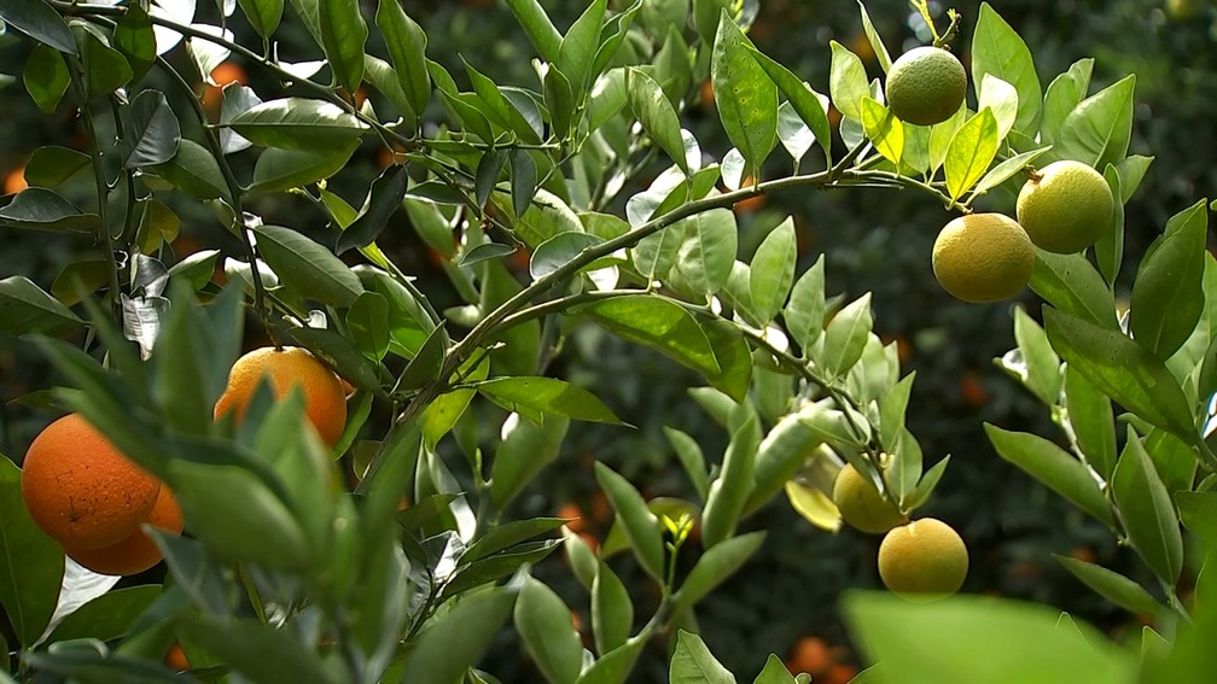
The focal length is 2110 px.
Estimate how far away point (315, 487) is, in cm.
76.7
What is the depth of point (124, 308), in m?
1.16
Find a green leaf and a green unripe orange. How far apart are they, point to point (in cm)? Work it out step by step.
Green leaf: at (744, 94), depth ≈ 119.7 cm
Green unripe orange: at (1065, 208), depth ≈ 114.2 cm
Gap across the image ≈ 18.4 cm
Depth gap = 119.7 − 114.2 = 5.5 cm
Straight-line distance = √(gap across the image² + depth gap²) = √(18.4² + 5.5²) = 19.2 cm
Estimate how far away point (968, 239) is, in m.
1.18
